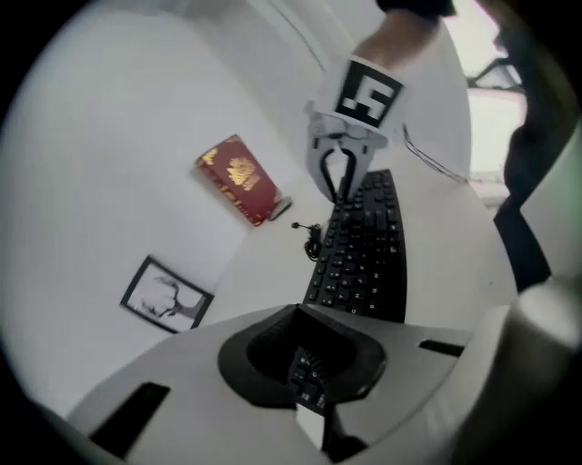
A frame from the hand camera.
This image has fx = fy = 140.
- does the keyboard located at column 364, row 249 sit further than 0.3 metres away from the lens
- No
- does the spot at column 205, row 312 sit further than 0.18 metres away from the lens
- Yes
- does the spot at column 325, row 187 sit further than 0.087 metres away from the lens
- Yes
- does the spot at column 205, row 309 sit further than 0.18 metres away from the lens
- Yes
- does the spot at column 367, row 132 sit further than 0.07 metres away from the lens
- Yes
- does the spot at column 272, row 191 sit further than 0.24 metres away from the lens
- Yes
